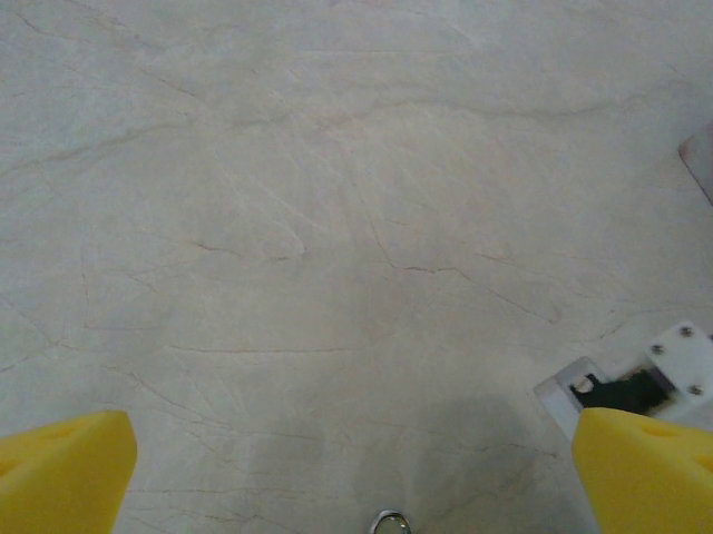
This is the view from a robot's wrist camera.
Q: Would you say the spot at pixel <451, 483> is behind the spot at pixel <225, 91>, depth-wise, from the camera's view?
A: No
Q: Would you say the spot at pixel <636, 496> is behind the spot at pixel <604, 150>, depth-wise, from the camera's view?
A: No
Q: Would you say the spot at pixel <441, 168> is behind the spot at pixel <459, 323>, depth-wise, from the camera's view?
A: Yes
Q: Give me the depth of the spot at pixel <31, 377>. Round it. Don't use digits.
A: Nineteen centimetres
